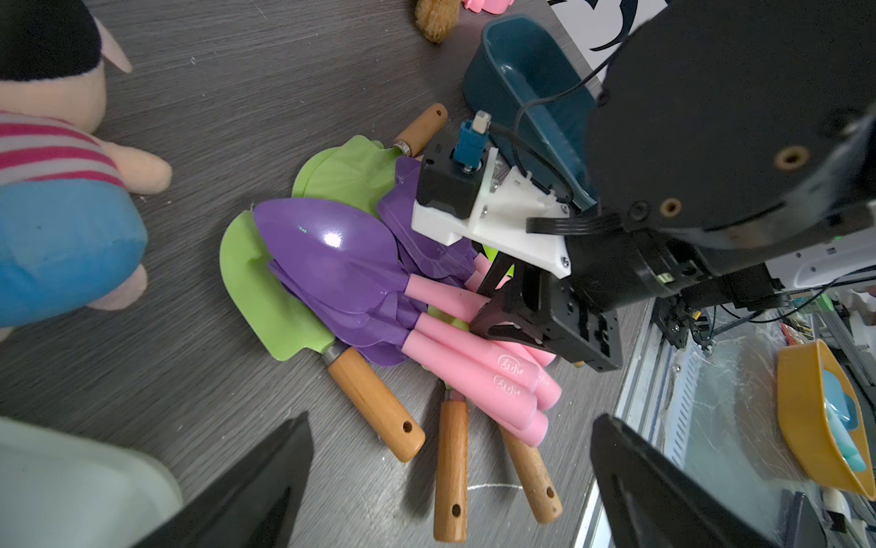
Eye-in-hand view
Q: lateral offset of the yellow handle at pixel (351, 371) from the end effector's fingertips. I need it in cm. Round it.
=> From here, 6 centimetres to the left.
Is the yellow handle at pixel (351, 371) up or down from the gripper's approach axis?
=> The gripper should go down.
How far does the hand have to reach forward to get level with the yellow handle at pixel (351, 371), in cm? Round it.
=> Roughly 9 centimetres ahead of the tips.
